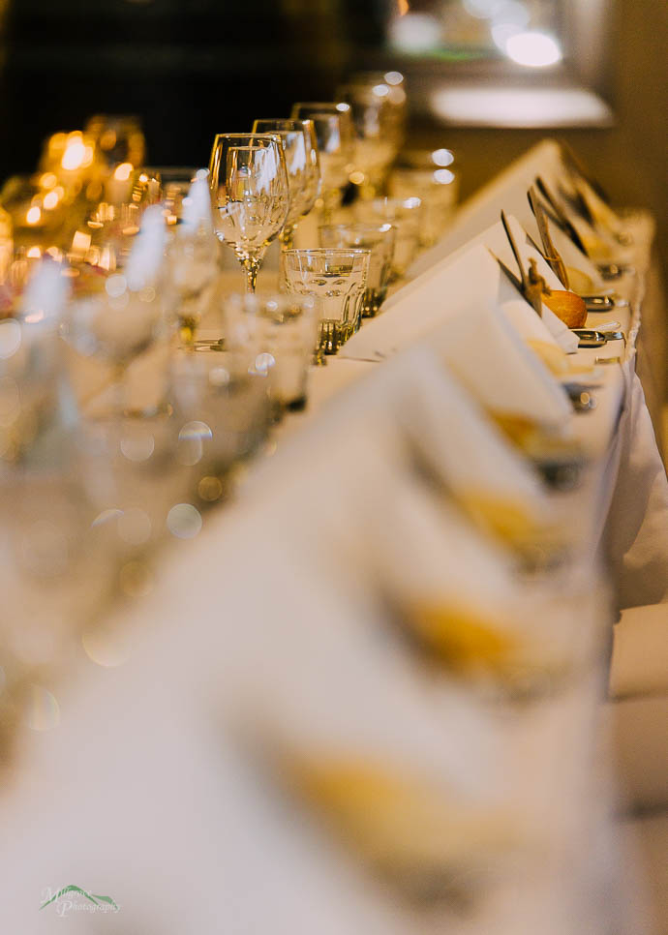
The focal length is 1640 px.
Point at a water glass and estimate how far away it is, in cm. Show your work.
Position in the image: (275, 340)
Edges: (253, 295), (305, 405)
Size in pixels = sqrt((305 - 253)**2 + (405 - 295)**2) = 122 px
True size ~ 10.3 cm
Distance = focal length * true size / size in pixels = 1640 * 10.3 / 122 = 138.5 cm
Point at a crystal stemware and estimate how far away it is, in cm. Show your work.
Position in the image: (248, 196)
Edges: (246, 134), (252, 290)
Size in pixels = sqrt((252 - 246)**2 + (290 - 134)**2) = 156 px
True size ~ 17.3 cm
Distance = focal length * true size / size in pixels = 1640 * 17.3 / 156 = 181.9 cm
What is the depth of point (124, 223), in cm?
175.4
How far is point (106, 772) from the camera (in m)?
1.08
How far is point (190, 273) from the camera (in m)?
1.65
